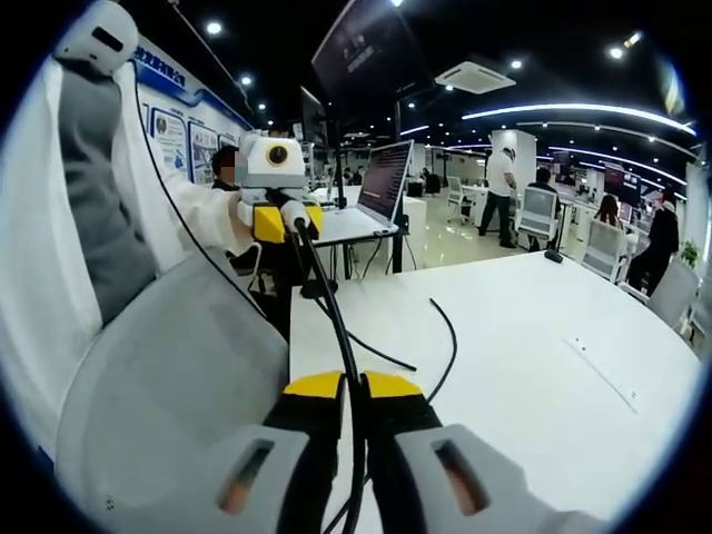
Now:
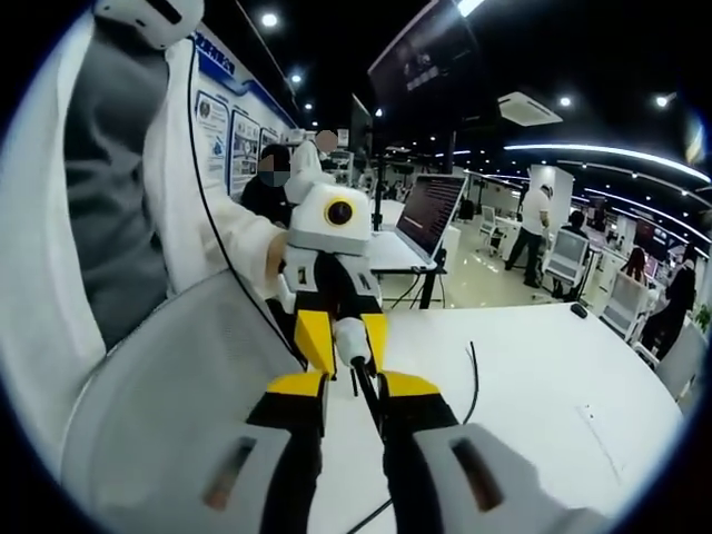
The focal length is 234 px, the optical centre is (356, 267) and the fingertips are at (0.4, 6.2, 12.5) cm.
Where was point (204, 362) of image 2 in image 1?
[191, 335]
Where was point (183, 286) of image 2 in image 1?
[165, 267]
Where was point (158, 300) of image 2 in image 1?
[147, 280]
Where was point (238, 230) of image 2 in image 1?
[202, 204]
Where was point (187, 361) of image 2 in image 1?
[176, 334]
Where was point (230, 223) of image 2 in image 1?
[194, 200]
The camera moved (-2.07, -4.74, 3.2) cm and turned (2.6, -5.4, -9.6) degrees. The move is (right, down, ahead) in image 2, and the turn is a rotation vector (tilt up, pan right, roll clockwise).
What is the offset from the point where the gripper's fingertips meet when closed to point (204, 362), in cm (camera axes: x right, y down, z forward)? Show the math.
Match in image 1: (191, 335)
Lens distortion: too large to triangulate
Estimated depth ≈ 20.8 cm
Right of the camera ≈ -17.2 cm
Down from the camera ≈ 10.7 cm
From the fingertips = (right, down, depth) - fingertips = (-17.2, 10.7, 20.8) - (0.4, 6.2, 12.5) = (-17.6, 4.5, 8.3) cm
Is that point where the fingertips would close? no
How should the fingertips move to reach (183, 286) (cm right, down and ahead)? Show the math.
Match in image 1: (165, 267)
Lens distortion: too large to triangulate
Estimated depth ≈ 22.9 cm
Right of the camera ≈ -21.2 cm
Down from the camera ≈ 2.3 cm
From the fingertips = (right, down, depth) - fingertips = (-21.2, 2.3, 22.9) - (0.4, 6.2, 12.5) = (-21.6, -3.9, 10.4) cm
Is that point where the fingertips would close? no
